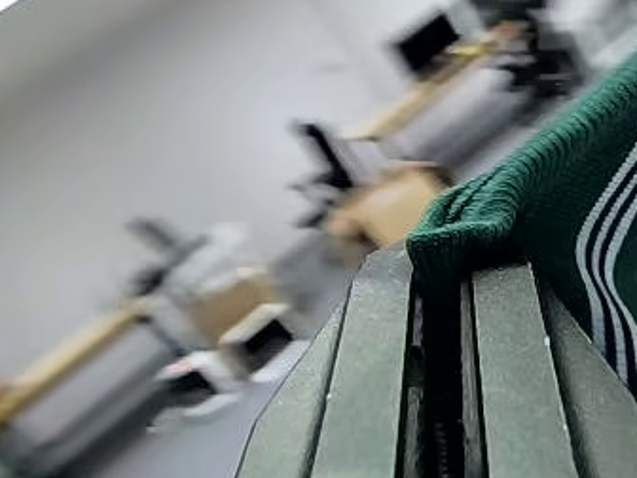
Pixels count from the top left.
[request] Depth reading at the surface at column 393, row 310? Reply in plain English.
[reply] The surface at column 393, row 310 sits 6.9 cm from the camera.
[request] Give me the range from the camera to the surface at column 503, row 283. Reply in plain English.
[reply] Seen from the camera, the surface at column 503, row 283 lies at a depth of 6.7 cm.
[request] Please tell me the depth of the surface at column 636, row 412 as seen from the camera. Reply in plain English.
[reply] The surface at column 636, row 412 appears at a camera distance of 5.5 cm.
